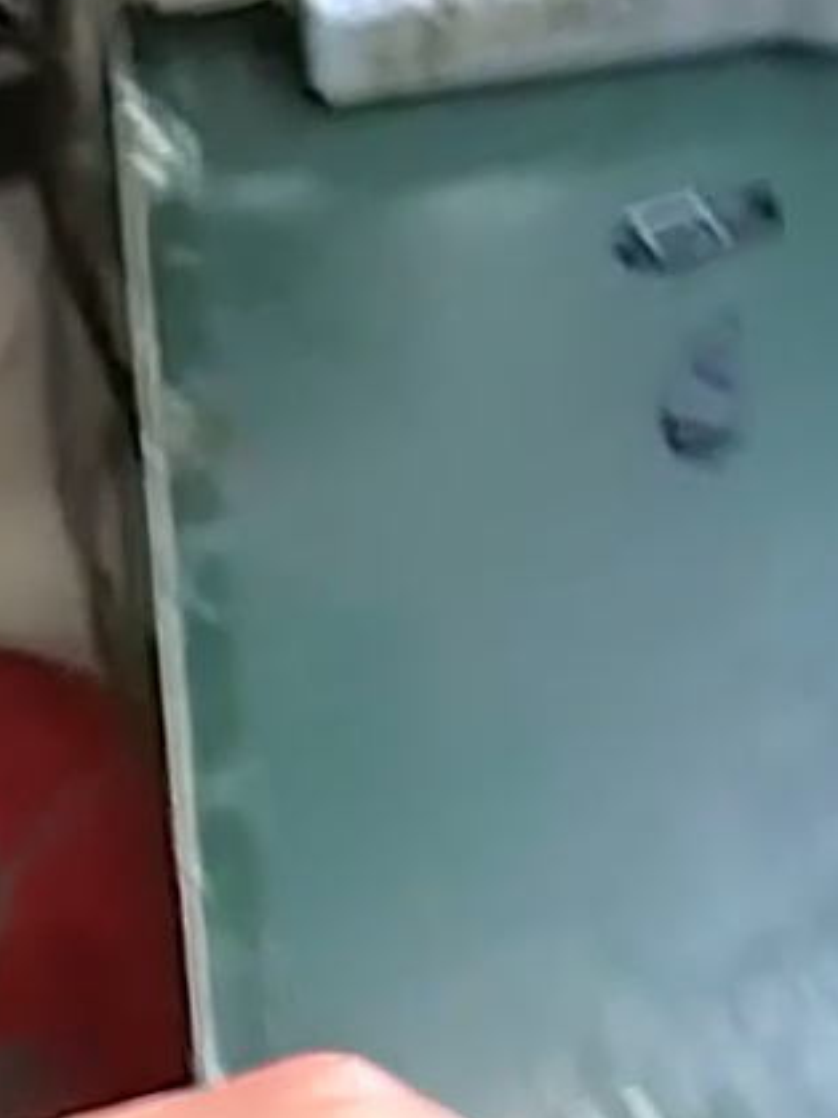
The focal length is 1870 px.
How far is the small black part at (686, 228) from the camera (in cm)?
42.9
